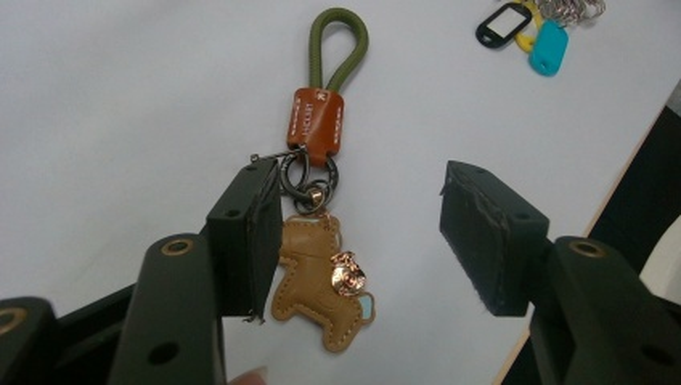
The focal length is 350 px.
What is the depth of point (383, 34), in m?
0.214
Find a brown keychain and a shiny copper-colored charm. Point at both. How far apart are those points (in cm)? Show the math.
Brown keychain: at (322, 265), depth ≈ 14.9 cm
Shiny copper-colored charm: at (346, 278), depth ≈ 14.9 cm
Offset in the image plane ≈ 1.2 cm
Depth offset = 14.9 - 14.9 = 0.0 cm
Straight-line distance = √(offset in the image plane² + depth offset²) = √(1.2² + 0.0²) = 1.2 cm
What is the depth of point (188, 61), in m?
0.183
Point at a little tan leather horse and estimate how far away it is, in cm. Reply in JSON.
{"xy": [325, 292], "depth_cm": 14.5}
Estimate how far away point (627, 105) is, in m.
0.228
